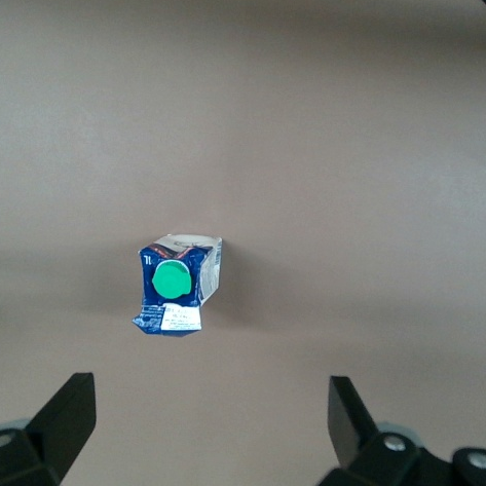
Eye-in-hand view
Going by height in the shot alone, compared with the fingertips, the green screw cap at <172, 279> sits higher.
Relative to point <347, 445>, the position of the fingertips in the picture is higher.
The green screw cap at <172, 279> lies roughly 7.4 in from the fingertips.
